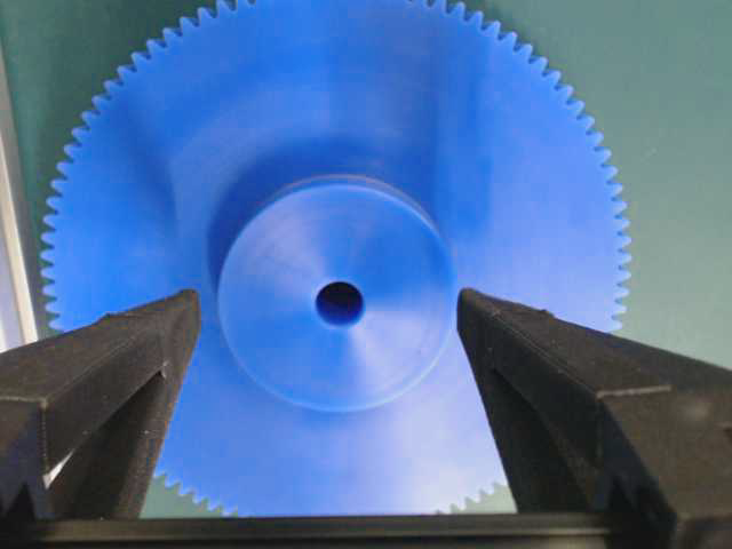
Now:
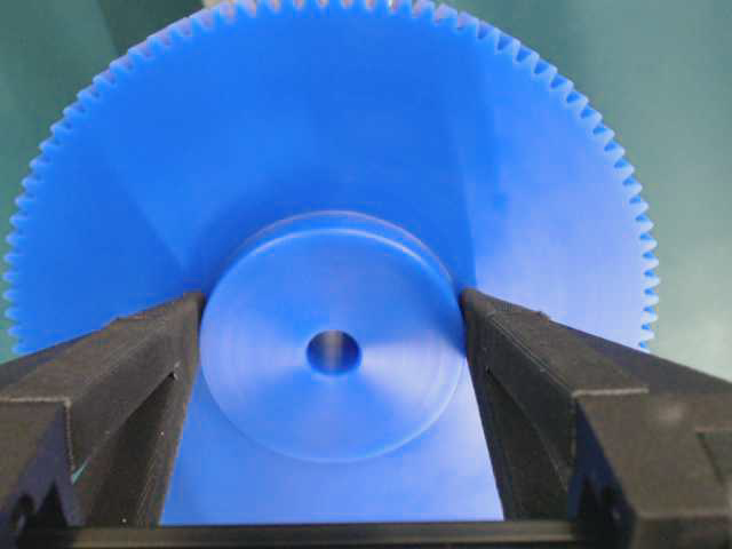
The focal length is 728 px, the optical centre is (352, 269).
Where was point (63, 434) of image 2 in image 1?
on the gripper
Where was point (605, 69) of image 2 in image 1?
out of view
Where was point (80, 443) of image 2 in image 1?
on the gripper
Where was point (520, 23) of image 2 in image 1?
out of view
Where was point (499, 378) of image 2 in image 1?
on the gripper
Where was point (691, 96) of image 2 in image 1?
out of view
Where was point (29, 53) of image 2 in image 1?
out of view
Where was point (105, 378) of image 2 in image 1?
on the gripper
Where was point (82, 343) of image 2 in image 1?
on the gripper
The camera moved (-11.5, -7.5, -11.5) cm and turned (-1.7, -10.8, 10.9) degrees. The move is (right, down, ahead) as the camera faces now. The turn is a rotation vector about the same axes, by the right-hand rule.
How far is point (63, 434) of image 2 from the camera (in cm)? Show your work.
Same point in image 1: it moves with the camera, so can't triangulate
Depth by eye: about 9.8 cm
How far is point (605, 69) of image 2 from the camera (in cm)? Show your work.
Same point in image 1: out of view, so can't triangulate
Depth by eye: about 26.9 cm
